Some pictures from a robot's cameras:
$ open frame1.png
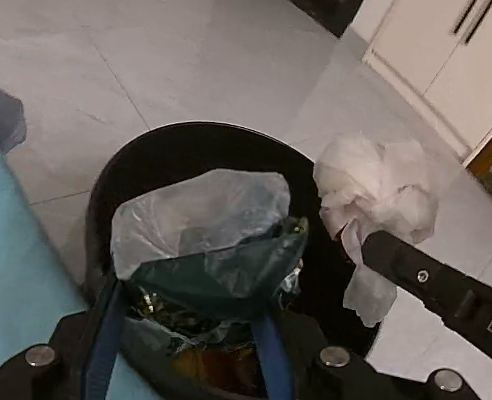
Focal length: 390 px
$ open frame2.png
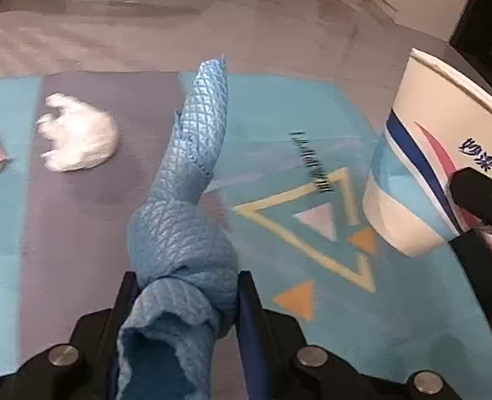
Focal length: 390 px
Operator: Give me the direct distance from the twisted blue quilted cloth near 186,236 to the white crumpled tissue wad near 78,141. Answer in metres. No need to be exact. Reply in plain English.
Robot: My estimate is 0.24 meters.
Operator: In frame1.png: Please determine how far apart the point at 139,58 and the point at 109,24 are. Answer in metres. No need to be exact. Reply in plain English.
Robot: Just about 0.20 meters.
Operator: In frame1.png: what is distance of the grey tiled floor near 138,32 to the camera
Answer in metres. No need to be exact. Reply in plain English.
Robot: It's 1.06 meters away.
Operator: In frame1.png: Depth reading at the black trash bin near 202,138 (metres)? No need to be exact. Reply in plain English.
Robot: That's 0.31 meters.
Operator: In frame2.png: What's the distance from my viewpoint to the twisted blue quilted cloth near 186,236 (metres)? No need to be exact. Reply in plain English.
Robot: About 0.11 meters.
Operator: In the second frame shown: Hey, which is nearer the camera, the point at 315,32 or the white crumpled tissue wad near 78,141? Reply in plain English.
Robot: Going with the white crumpled tissue wad near 78,141.
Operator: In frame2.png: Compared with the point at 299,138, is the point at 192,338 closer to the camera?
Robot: Yes.
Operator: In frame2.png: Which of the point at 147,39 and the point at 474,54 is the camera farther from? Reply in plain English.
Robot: I'd go with the point at 474,54.
